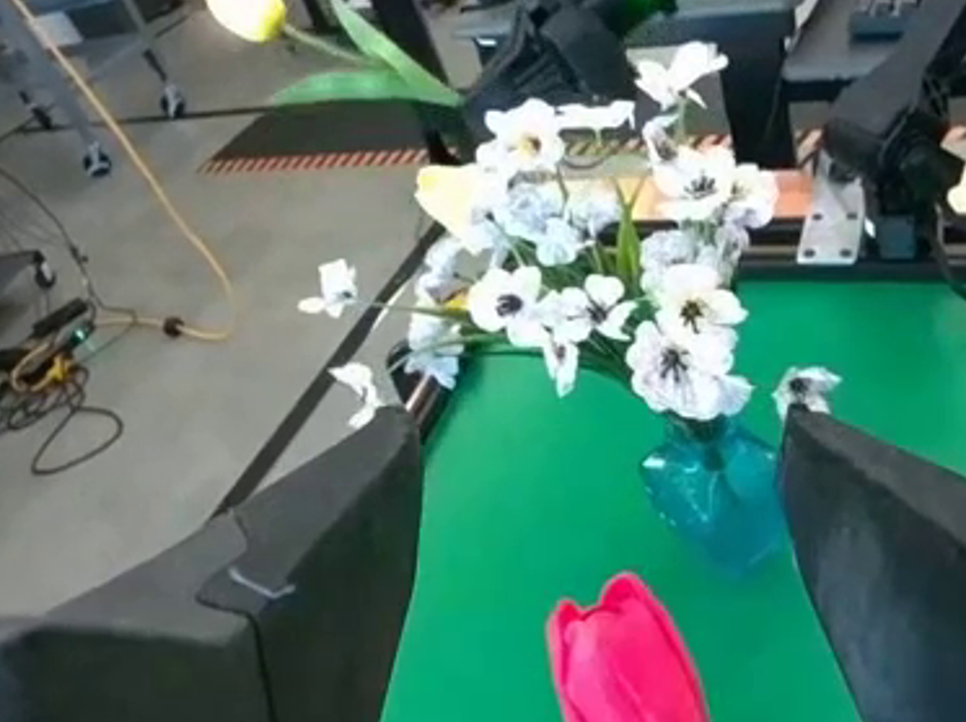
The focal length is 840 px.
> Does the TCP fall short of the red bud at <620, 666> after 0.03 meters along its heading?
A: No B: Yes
B: Yes
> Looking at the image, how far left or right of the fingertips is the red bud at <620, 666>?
Right: 0.009 meters
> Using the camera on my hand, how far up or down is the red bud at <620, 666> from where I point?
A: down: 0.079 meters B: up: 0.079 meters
A: down: 0.079 meters
